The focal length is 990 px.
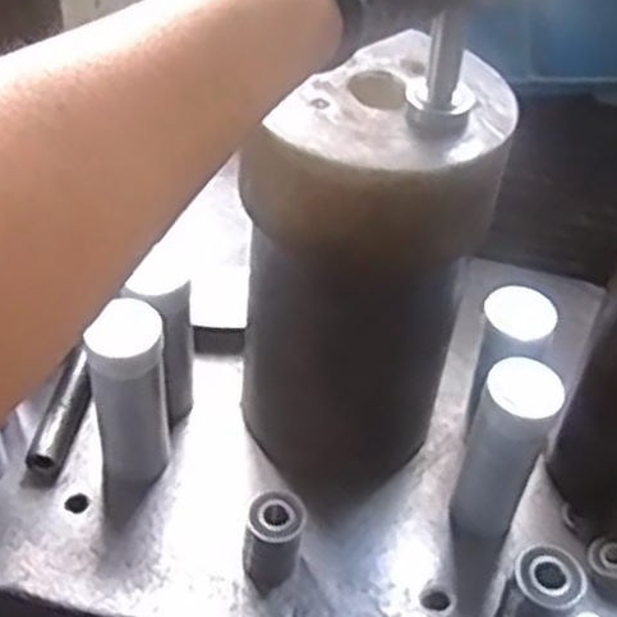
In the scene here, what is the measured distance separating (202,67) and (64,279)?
87mm

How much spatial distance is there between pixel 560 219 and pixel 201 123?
0.620 meters

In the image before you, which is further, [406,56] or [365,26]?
[406,56]

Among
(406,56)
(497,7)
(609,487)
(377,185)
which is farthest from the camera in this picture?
(497,7)

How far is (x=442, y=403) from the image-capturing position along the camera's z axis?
2.320 ft

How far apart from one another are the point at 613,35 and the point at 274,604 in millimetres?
479

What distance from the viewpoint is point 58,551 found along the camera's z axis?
601mm

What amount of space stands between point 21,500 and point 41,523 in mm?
23

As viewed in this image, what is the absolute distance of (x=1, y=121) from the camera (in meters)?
0.283

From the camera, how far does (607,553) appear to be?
0.614 m

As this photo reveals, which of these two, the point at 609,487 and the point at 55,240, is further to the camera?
the point at 609,487

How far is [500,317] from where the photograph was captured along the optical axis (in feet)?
1.971

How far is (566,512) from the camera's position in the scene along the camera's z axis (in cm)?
64.9

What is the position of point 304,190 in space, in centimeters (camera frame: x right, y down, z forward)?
(-0.2, -5.9, 49.1)

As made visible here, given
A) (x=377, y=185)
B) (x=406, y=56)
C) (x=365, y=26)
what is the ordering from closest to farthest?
(x=365, y=26) → (x=377, y=185) → (x=406, y=56)

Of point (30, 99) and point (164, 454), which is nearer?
point (30, 99)

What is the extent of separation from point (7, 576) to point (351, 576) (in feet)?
0.654

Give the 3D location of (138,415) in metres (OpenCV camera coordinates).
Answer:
(-0.103, 0.064, 0.614)

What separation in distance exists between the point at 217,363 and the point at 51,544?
170mm

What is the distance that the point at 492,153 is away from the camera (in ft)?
1.614

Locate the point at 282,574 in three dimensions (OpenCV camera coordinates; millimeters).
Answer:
(-15, 155, 600)

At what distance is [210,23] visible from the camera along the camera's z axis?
1.079ft

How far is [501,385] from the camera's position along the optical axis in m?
0.559
